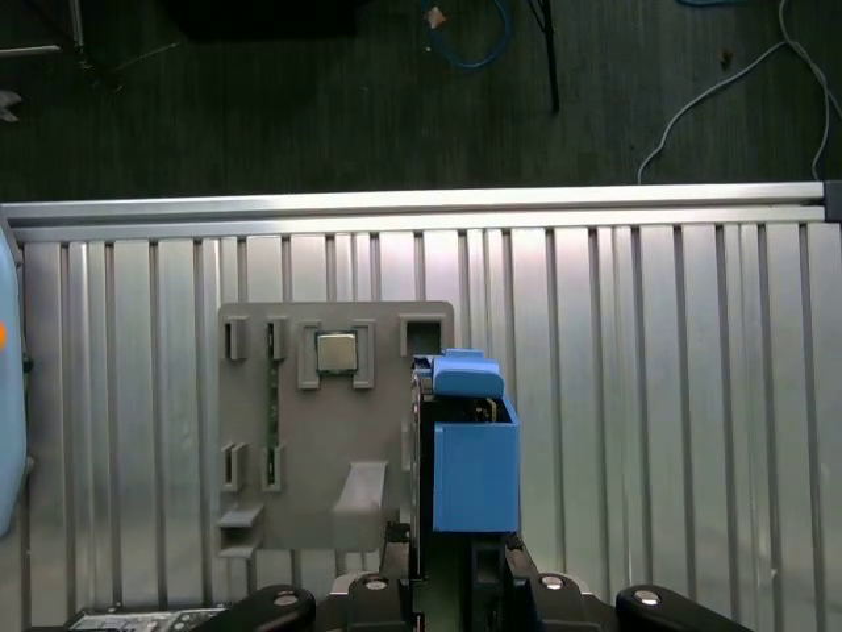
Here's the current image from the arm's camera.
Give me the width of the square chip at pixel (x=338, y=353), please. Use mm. Around 32 millimeters
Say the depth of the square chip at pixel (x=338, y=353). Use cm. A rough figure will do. Around 44 centimeters
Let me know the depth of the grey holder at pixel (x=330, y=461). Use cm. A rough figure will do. Around 45 centimeters
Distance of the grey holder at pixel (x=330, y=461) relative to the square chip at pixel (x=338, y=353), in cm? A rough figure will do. Around 10 centimeters
